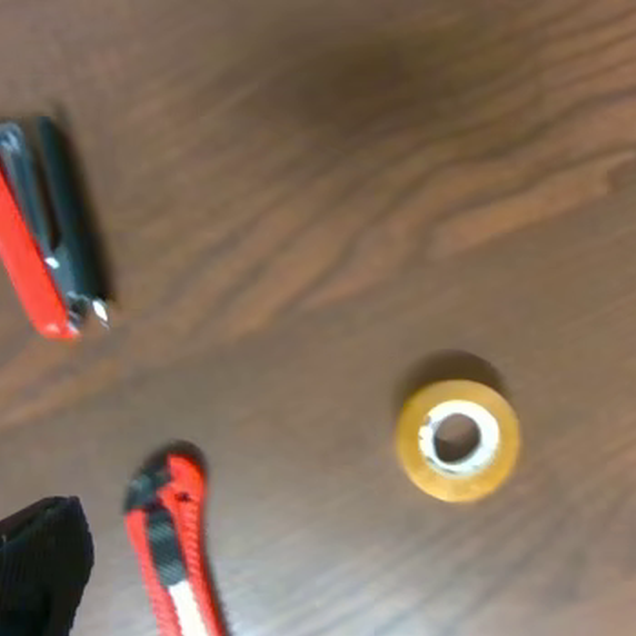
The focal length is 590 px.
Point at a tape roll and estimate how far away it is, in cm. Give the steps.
Position in the image: (460, 480)
Opposite edges: (397, 440), (518, 440)
Size in the image = 518 - 397 = 121 px
Physical size: about 5.6 cm
Distance from the camera = focal length * physical size / size in the image = 590 * 5.6 / 121 = 27.3 cm
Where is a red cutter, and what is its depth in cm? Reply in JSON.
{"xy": [166, 487], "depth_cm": 26.6}
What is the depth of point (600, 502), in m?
0.288
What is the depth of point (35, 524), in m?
0.081
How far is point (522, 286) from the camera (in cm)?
29.4
